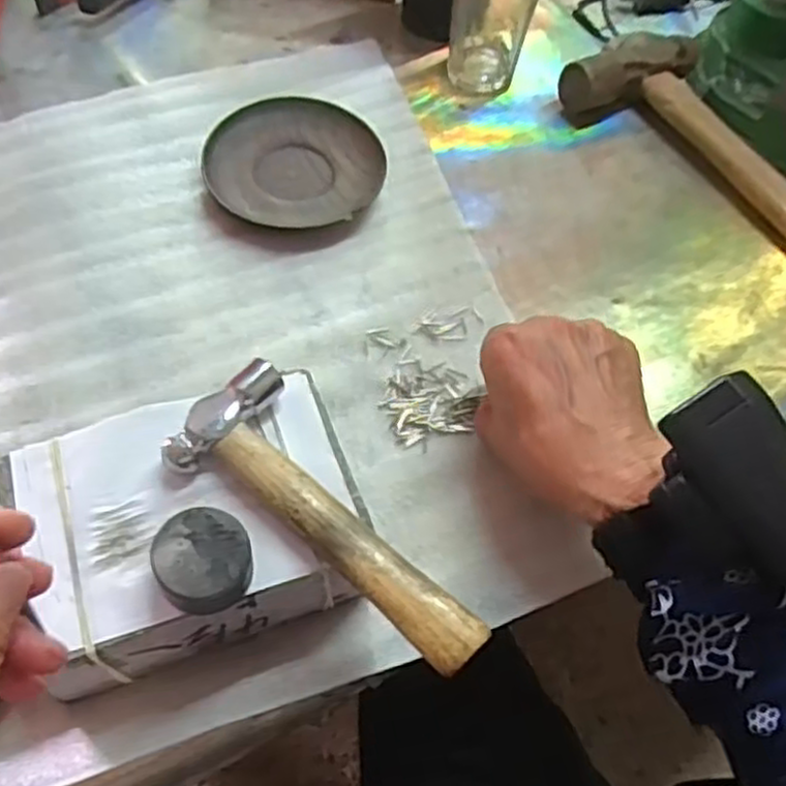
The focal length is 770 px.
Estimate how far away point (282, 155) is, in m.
0.500
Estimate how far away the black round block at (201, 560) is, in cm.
30.4
